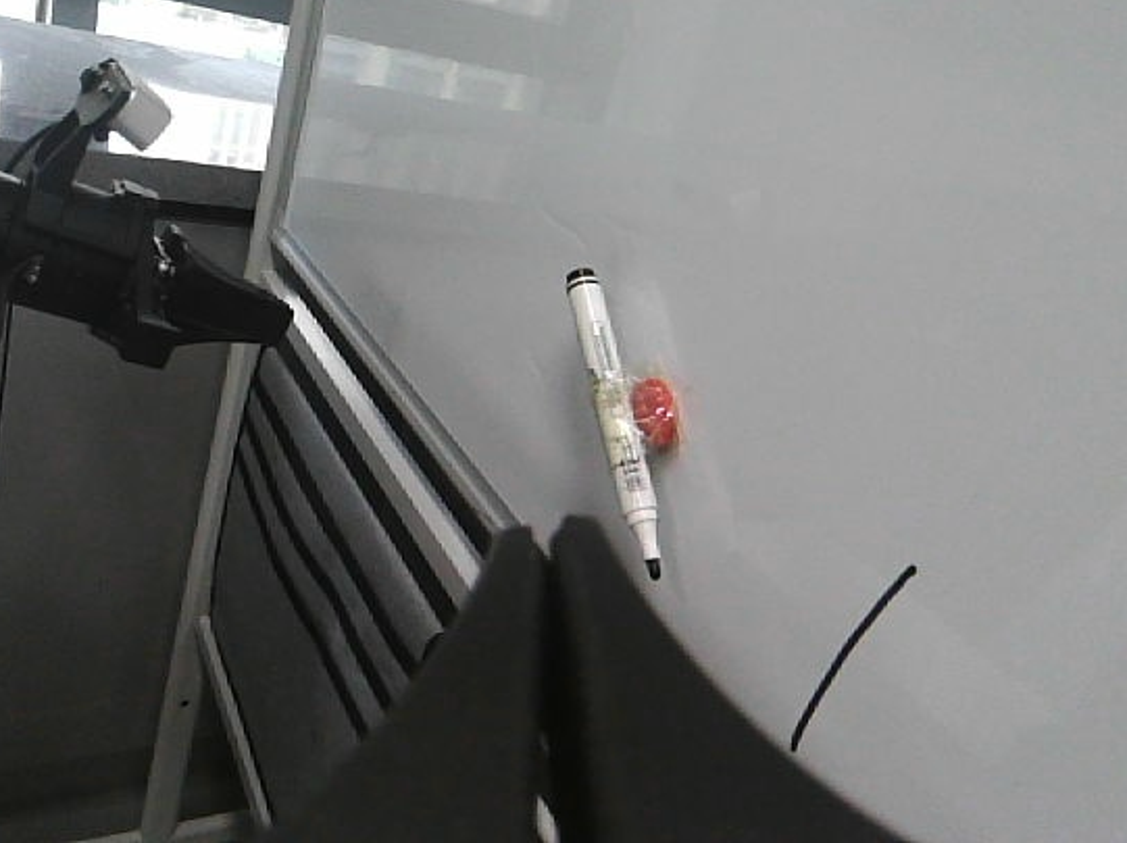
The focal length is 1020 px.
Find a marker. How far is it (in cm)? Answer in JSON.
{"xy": [623, 446], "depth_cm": 41.8}
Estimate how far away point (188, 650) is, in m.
1.081
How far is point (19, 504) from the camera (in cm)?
98.9
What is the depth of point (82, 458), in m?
0.993
